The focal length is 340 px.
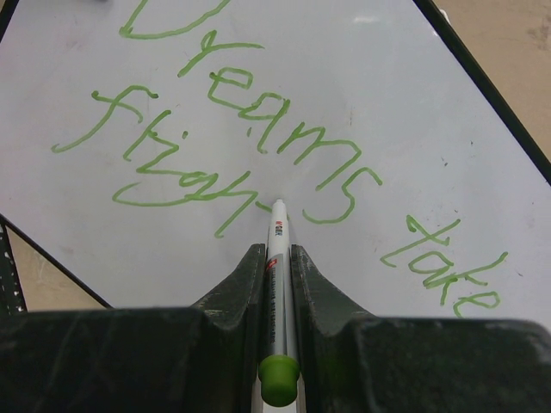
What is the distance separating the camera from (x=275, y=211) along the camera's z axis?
17.4cm

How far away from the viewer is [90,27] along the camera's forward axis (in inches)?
6.95

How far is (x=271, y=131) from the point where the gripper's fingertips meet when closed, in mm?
70

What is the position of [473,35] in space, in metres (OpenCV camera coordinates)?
(0.247, -0.228, 0.432)

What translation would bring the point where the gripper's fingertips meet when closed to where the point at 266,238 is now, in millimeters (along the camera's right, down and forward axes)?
(-8, -1, 63)

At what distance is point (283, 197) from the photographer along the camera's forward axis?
198 millimetres

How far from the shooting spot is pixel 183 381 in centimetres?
3.3

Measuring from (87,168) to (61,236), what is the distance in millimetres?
63

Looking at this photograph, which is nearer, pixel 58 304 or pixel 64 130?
pixel 64 130

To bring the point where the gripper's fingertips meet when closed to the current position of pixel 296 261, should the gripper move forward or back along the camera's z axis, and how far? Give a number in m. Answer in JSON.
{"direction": "back", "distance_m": 0.029}

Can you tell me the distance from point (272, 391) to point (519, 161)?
0.166m

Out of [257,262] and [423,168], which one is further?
[423,168]

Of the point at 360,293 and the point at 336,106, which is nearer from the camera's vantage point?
the point at 336,106

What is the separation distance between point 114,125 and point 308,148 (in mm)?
115

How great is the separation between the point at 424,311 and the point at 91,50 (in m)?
0.249

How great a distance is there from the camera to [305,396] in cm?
7.3

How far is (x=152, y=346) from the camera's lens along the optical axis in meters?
0.032

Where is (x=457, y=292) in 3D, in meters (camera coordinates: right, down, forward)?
(0.107, 0.050, 0.206)

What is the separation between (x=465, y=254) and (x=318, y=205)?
90 mm

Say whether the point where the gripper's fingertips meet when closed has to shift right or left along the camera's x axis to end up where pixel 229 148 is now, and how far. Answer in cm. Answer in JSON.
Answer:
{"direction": "left", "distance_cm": 2.8}

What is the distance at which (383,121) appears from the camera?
0.171m

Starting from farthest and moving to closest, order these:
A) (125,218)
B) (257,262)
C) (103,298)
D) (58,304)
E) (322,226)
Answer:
(58,304) > (103,298) > (125,218) > (322,226) > (257,262)

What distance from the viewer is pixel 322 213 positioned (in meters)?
0.198

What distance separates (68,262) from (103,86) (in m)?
0.138

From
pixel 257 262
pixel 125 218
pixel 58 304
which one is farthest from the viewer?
pixel 58 304

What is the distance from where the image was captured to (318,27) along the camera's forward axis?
158 mm

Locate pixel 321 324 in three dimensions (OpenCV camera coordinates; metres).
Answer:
(0.008, 0.022, 0.066)
